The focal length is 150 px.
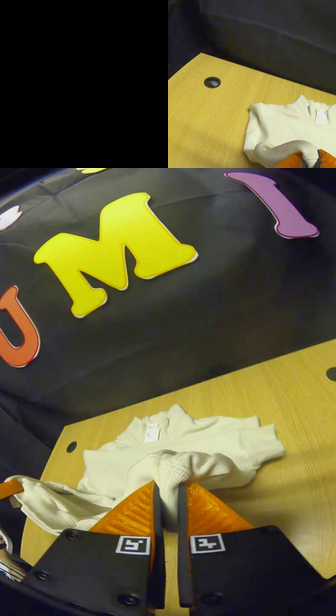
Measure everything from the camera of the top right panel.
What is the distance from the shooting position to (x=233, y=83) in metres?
0.562

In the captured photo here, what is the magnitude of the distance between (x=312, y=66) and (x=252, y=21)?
268 mm

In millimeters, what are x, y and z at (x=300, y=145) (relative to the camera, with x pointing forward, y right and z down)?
(128, 42, 66)

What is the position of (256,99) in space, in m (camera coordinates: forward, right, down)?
(0.515, 0.013, 0.059)

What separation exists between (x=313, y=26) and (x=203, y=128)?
46.0 centimetres

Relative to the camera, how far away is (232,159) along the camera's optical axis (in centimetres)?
33.4

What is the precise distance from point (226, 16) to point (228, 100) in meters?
0.310

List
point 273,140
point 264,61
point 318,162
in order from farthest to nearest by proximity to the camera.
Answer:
point 264,61 > point 273,140 > point 318,162

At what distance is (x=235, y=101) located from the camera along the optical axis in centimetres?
49.5

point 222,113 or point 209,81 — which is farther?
point 209,81

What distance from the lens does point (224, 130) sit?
1.315 ft

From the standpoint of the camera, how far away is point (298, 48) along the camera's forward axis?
0.466 meters

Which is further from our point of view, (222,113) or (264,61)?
(264,61)

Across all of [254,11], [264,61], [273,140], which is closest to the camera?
[273,140]

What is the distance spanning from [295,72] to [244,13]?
0.296m

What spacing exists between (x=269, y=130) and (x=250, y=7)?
41.7 centimetres

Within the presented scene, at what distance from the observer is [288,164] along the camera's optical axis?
0.106 meters

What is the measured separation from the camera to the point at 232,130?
40.3cm

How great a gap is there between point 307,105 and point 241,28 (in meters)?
0.378

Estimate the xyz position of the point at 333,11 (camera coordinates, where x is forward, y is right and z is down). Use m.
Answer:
(0.354, 0.216, -0.250)

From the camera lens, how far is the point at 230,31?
0.500m

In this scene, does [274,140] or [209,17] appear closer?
[274,140]

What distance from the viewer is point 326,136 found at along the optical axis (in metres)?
0.389
